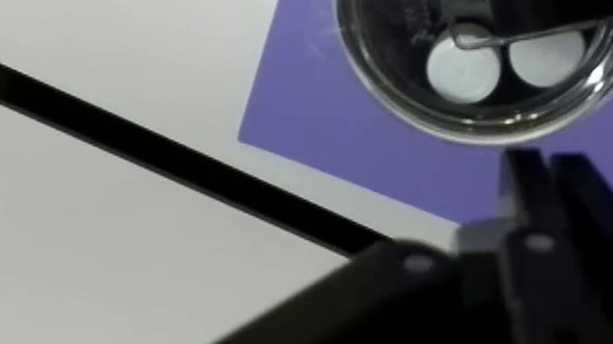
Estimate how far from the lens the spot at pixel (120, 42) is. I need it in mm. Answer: 367
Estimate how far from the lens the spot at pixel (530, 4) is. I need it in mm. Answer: 226
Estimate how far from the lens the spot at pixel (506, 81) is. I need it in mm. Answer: 246
